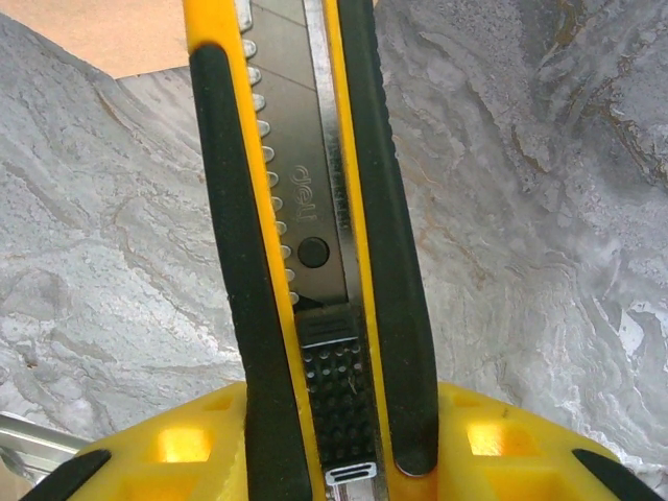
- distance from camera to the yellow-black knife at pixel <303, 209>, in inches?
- 3.0 inches
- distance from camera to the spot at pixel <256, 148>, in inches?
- 2.8 inches
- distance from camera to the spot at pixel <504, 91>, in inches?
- 9.8 inches
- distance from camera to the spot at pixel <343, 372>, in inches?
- 3.1 inches
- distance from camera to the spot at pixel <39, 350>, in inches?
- 8.9 inches
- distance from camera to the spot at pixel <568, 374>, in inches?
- 11.7 inches
